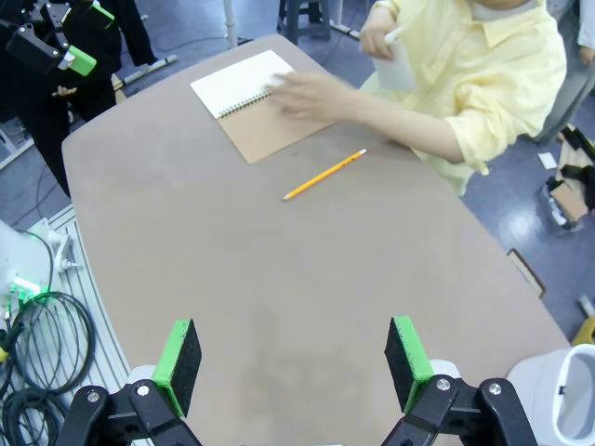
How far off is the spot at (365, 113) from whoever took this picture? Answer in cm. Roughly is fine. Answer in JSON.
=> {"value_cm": 54}
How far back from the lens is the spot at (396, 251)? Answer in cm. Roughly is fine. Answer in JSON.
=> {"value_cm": 50}
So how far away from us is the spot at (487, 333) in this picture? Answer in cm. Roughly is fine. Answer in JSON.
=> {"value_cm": 44}
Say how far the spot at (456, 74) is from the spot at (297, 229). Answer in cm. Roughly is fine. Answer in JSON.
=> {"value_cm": 42}
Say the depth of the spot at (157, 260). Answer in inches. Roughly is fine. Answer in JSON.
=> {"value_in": 20}
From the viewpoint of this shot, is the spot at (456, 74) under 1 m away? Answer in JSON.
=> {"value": true}
